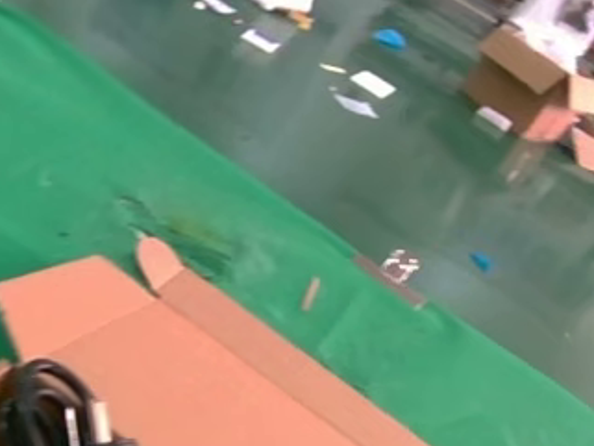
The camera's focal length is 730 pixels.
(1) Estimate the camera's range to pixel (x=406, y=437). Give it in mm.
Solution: approx. 509 mm
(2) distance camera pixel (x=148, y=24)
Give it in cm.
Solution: approx. 305.8 cm
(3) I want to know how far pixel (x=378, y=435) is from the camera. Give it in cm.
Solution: approx. 49.5 cm
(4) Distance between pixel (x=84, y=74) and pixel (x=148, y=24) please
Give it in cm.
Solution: approx. 247.6 cm
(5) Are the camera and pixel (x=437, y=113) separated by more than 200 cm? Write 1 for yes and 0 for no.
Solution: 1
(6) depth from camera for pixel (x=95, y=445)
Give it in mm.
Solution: approx. 280 mm
